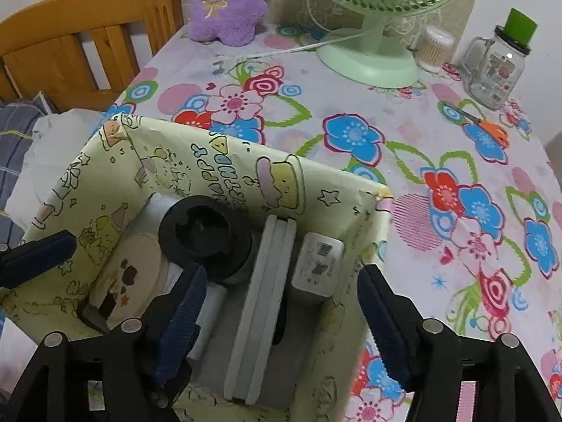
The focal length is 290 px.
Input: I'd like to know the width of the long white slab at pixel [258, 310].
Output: 2.1 centimetres.
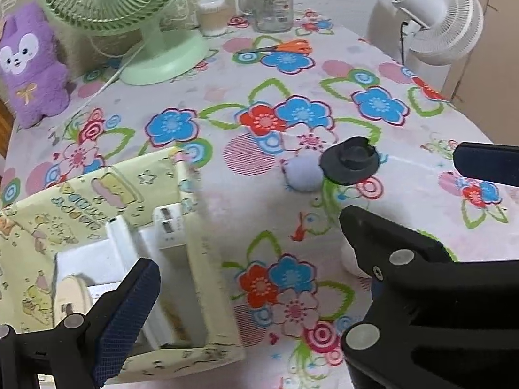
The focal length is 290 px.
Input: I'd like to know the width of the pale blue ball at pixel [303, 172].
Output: 4.0 centimetres.
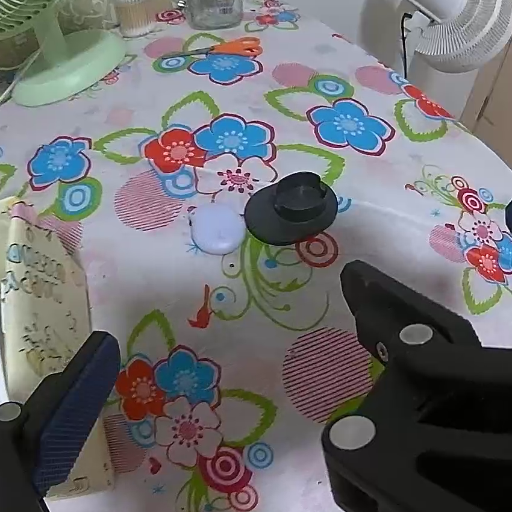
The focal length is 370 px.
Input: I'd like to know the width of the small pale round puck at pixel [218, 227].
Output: 3.9 centimetres.
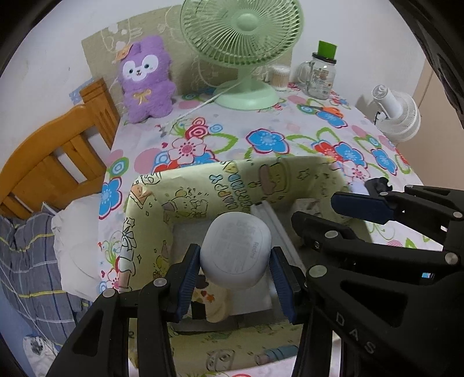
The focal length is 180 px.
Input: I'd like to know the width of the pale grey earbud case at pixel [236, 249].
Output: 4.3 centimetres.
